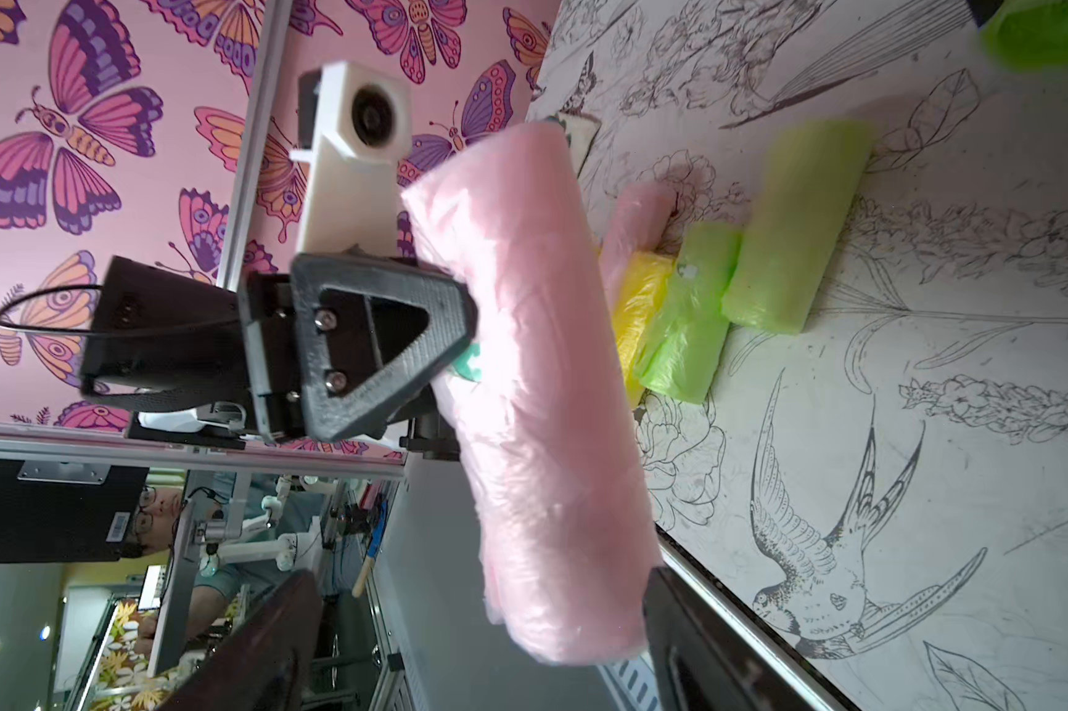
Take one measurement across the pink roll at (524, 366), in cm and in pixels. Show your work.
Physical size ≈ 13.3 cm
Opposite edges: (475, 145), (591, 663)
Size in pixels = √((591 − 475)² + (663 − 145)²) = 531 px
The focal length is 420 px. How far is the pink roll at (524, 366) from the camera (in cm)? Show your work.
Depth = focal length × physical size / size in pixels = 420 × 13.3 / 531 = 10.5 cm
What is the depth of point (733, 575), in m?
0.312
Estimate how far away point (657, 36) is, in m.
0.471
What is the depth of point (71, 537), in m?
0.700
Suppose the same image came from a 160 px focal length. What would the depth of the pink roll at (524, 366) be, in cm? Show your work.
Depth = focal length × physical size / size in pixels = 160 × 13.3 / 531 = 4.0 cm
